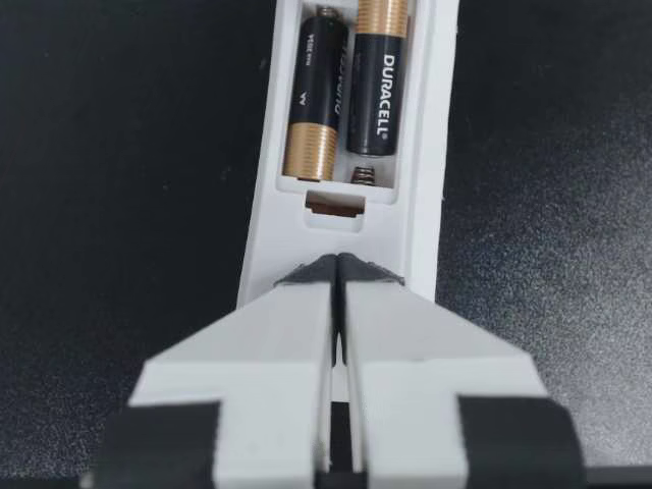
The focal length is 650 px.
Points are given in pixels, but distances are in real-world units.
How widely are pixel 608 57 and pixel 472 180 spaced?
0.202 ft

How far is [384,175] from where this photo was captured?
0.606ft

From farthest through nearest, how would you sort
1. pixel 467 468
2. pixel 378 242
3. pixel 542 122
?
pixel 542 122 > pixel 378 242 > pixel 467 468

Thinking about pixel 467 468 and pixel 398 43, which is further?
pixel 398 43

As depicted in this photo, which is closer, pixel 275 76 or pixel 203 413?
pixel 203 413

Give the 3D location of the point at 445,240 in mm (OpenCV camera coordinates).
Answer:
(31, 0, 202)

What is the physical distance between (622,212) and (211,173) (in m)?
0.130

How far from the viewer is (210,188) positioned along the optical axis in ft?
0.660

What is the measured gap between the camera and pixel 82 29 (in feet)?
0.676

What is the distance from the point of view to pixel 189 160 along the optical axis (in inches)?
7.96

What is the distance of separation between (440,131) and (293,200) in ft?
0.172

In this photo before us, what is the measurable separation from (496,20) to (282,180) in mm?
93

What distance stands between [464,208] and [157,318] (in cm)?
10.0

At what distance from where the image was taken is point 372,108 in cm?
17.6

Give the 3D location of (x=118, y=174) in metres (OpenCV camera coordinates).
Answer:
(-0.070, -0.021, 0.201)

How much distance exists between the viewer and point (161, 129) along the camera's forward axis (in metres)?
0.203

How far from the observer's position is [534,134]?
0.207m

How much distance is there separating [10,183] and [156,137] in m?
0.047

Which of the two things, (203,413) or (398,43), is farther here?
(398,43)

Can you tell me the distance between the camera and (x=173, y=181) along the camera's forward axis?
0.660 ft

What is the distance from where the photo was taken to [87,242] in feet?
0.650

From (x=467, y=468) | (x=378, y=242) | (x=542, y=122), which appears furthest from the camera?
(x=542, y=122)

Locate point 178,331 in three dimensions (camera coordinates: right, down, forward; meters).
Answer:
(-0.050, 0.027, 0.196)
